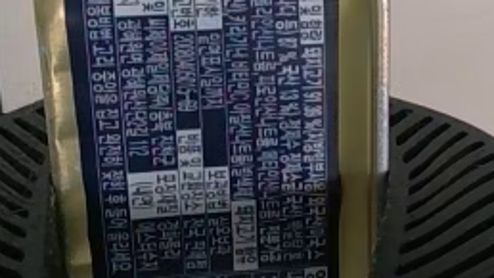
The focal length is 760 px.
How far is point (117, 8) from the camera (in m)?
0.10
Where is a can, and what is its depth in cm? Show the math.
Location: (213, 37)
Opposite edges: (56, 185), (385, 154)
Span in the image = sqrt((385 - 56)^2 + (185 - 154)^2) = 330 px
Actual span ≈ 4.5 cm
Distance = focal length * actual span / span in the image = 760 * 4.5 / 330 = 10.4 cm
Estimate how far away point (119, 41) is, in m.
0.10
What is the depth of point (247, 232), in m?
0.10
